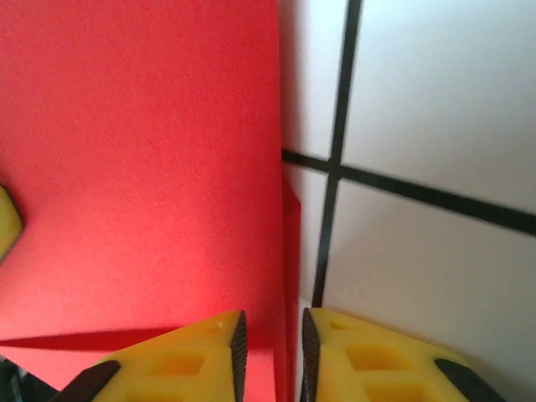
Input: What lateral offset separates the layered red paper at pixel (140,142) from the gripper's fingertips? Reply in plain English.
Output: To be in line with the layered red paper at pixel (140,142), the fingertips should slide 3.8 cm to the left.
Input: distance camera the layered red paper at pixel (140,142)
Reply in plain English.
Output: The estimated depth of the layered red paper at pixel (140,142) from the camera is 9.3 cm.
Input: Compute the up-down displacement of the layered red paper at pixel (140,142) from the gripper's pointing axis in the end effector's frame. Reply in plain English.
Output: Viewed through the wrist-mounted camera, the layered red paper at pixel (140,142) is displaced vertically from the gripper's boresight by 4.6 cm up.
